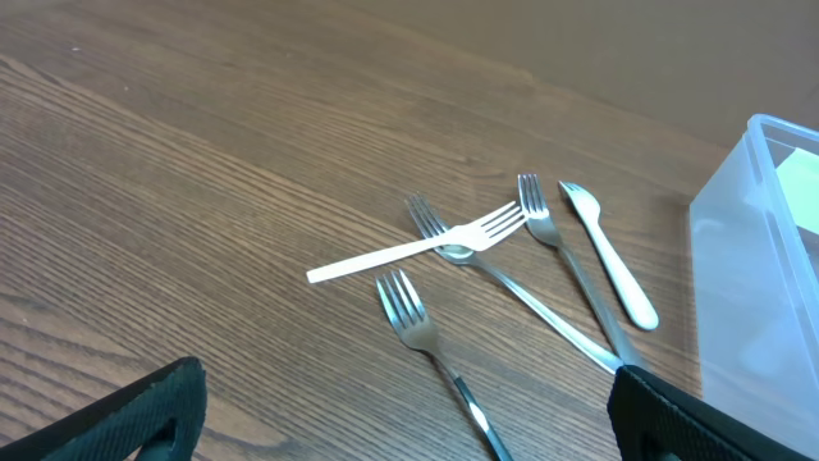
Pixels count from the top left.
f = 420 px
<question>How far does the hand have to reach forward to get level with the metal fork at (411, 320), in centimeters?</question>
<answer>13.9</answer>
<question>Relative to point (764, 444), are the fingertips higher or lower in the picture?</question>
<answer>higher</answer>
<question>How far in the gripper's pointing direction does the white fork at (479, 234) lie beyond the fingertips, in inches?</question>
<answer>8.6</answer>
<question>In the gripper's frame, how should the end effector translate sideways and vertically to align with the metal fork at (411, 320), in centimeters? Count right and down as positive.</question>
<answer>0.1, 9.3</answer>
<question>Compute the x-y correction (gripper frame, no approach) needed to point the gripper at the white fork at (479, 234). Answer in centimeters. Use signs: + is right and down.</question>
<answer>5.3, 7.3</answer>
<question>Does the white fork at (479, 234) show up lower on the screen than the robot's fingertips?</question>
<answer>no</answer>
